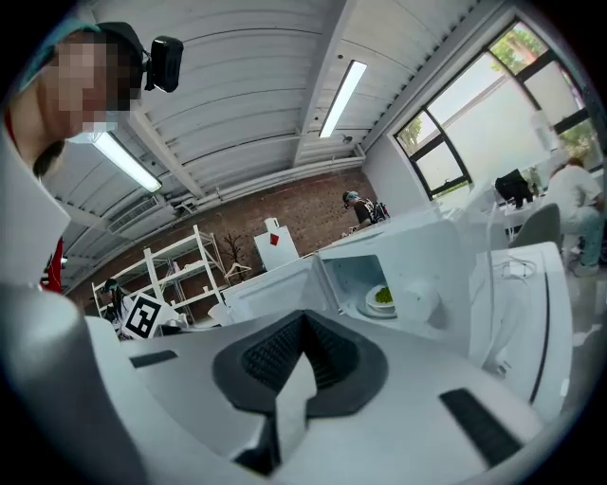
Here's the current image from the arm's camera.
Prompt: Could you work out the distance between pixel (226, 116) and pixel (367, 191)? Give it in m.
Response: Roughly 3.08m.

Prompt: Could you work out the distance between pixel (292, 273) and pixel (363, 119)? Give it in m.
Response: Roughly 3.11m.

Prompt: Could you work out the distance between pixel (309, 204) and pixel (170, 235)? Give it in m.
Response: Roughly 2.89m.

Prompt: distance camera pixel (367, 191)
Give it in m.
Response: Roughly 3.09m.

